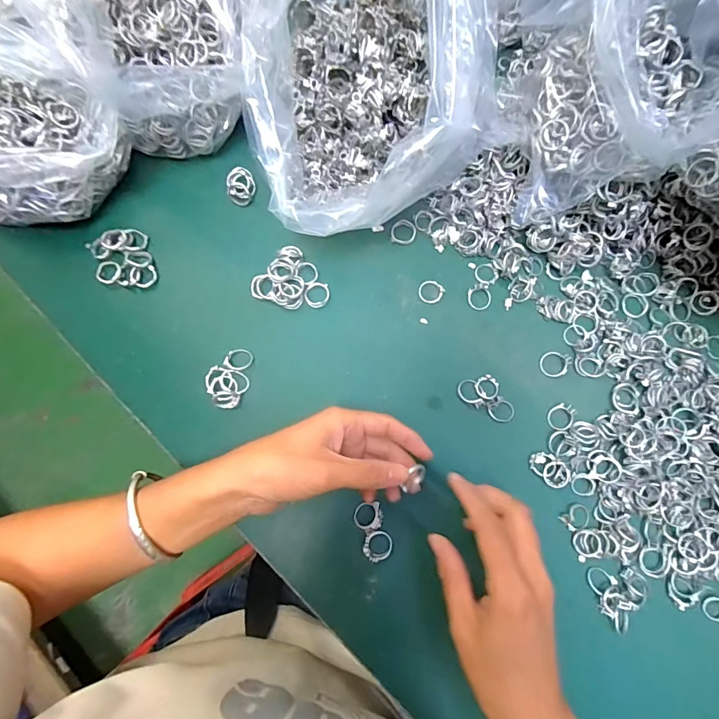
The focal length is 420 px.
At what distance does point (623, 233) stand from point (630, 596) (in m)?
0.298

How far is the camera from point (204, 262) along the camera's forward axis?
391 mm

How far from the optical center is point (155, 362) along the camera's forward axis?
36.4 centimetres

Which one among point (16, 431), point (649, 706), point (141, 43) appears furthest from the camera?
point (16, 431)

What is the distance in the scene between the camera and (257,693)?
0.734ft

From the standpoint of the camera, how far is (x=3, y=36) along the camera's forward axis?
32.7 cm

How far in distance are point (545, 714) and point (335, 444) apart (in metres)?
0.189

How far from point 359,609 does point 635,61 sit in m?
0.446

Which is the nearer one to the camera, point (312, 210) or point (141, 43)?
point (312, 210)

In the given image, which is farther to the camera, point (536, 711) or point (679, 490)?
point (679, 490)

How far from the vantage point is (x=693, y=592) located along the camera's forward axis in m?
0.300

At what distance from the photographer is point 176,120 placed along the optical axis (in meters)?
0.389

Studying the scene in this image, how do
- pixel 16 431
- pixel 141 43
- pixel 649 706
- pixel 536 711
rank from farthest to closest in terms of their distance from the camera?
pixel 16 431, pixel 141 43, pixel 649 706, pixel 536 711

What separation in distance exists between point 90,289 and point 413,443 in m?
0.304

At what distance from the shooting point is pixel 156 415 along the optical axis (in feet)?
1.164

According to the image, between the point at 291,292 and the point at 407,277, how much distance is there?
10.4 cm

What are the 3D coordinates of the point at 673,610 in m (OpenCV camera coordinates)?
(0.239, 0.192, 0.297)

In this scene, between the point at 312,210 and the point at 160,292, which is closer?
the point at 312,210

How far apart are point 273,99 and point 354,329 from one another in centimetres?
17.8

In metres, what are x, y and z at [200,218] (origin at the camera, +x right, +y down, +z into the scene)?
(-0.144, -0.128, 0.404)

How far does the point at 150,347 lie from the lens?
1.210ft

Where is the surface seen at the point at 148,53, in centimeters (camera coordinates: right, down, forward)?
(-17.1, -24.9, 37.3)

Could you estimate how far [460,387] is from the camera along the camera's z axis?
13.81 inches
